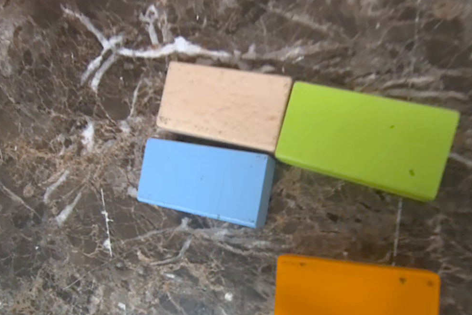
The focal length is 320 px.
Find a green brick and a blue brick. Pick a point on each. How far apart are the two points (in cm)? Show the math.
Green brick: at (368, 139), depth ≈ 12.0 cm
Blue brick: at (205, 183), depth ≈ 14.1 cm
Offset across the image ≈ 6.4 cm
Depth offset = 14.1 - 12.0 = 2.1 cm
Straight-line distance = sqrt(offset across the image^2 + depth offset^2) = sqrt(6.4^2 + 2.1^2) = 6.7 cm
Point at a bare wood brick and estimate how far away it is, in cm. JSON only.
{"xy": [224, 106], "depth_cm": 14.0}
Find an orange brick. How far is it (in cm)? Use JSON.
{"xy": [358, 308], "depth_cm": 12.0}
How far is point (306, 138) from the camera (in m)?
0.128
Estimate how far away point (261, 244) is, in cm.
14.8
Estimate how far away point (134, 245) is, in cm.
17.0
